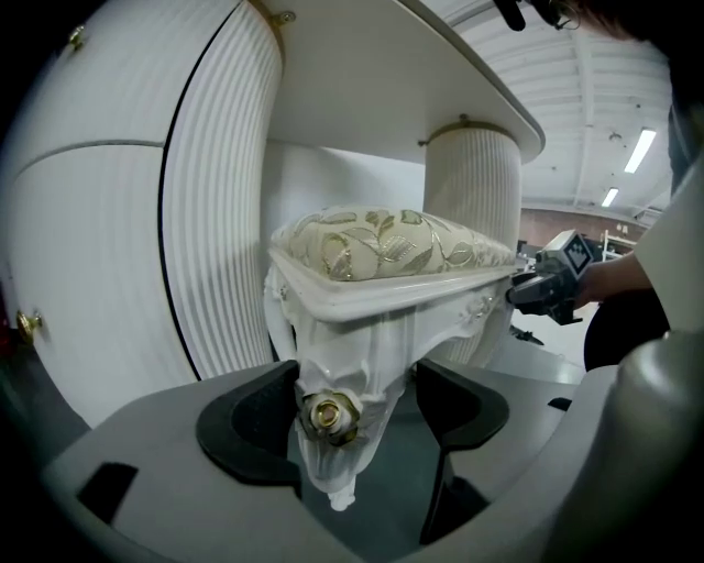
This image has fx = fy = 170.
<question>Of the two, the point at x=297, y=370 and the point at x=356, y=198, which one is farther back?</question>
<answer>The point at x=356, y=198.</answer>
<question>Compare the depth of the point at x=257, y=376 and the point at x=301, y=136; which is closer to the camera?</question>
<answer>The point at x=257, y=376.</answer>
<question>Is the point at x=272, y=138 located more distant from the camera compared to the point at x=340, y=198?</question>
<answer>No.</answer>
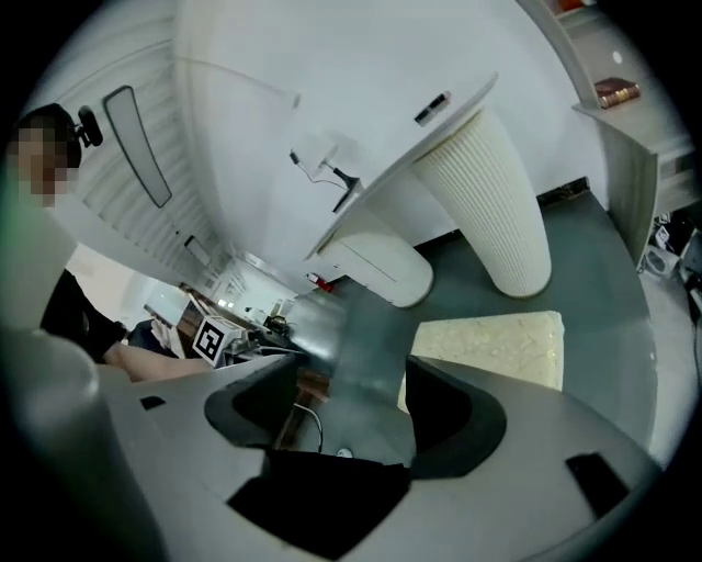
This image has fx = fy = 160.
<question>Of the two, the point at x=202, y=214 and the point at x=352, y=168, which one is farther back?</question>
<answer>The point at x=202, y=214.</answer>
<question>Compare the depth of the point at x=459, y=356 and the point at x=377, y=150; which is closer to the camera?</question>
<answer>The point at x=459, y=356.</answer>
<question>Is the point at x=226, y=362 located more distant from the camera compared to the point at x=267, y=144?</question>
<answer>No.</answer>
